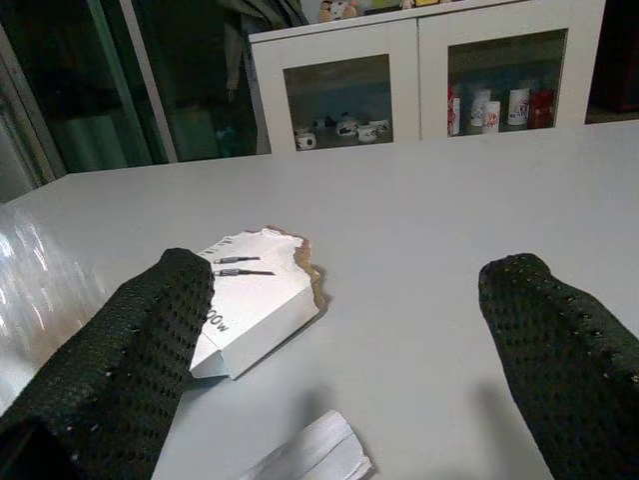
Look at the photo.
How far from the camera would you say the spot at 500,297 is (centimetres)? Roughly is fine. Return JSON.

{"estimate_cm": 9}

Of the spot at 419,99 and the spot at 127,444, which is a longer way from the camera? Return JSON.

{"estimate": "spot at 419,99"}

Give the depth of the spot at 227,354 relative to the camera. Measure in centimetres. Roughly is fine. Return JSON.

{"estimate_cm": 20}

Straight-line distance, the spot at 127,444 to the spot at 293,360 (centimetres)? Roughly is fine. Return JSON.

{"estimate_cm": 14}

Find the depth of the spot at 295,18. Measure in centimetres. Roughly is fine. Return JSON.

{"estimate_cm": 110}

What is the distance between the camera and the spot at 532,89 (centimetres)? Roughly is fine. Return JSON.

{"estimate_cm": 89}

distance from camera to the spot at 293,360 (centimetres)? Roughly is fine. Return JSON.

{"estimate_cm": 20}

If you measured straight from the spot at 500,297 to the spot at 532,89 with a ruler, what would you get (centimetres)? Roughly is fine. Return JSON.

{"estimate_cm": 97}

